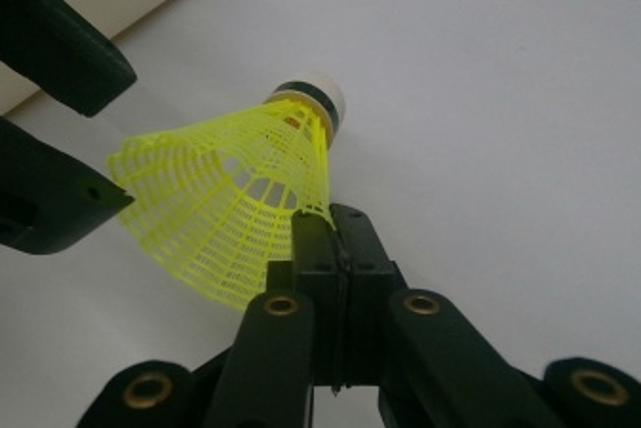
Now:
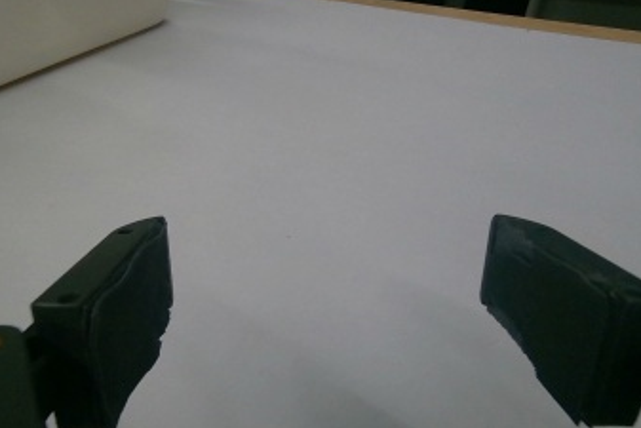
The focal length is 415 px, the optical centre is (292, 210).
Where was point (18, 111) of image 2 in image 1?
hidden
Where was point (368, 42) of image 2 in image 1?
[574, 31]
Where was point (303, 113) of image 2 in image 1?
[508, 223]
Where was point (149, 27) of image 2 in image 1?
out of view
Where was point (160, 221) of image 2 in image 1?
on the gripper
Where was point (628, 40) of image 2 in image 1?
out of view
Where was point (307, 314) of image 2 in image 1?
out of view
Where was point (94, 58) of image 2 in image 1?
[145, 40]
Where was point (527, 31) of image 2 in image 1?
out of view
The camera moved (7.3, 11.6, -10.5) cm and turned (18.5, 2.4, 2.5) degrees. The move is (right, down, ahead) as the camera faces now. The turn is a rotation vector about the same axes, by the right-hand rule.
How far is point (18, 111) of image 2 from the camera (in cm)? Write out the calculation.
In image 1: hidden, so can't triangulate
Depth by eye ≈ 28.3 cm
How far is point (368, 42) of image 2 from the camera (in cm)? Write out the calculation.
In image 1: (574, 31)
Lens distortion: small
Corrected for the turn = (574, 31) rotated by (-18.5, -2.4, -2.5) degrees = (523, 167)
Parallax in x = 523 - 368 = 155 px
Pixels from centre = 523 - 292 = 231 px
Depth = (focal length × move right - pixels from centre × move ahead) / parallax = (415 × 7.3 - 231 × (-10.5)) / 155 = (3029.5 - (-2425.5)) / 155 = 5455 / 155 = 35.2 cm
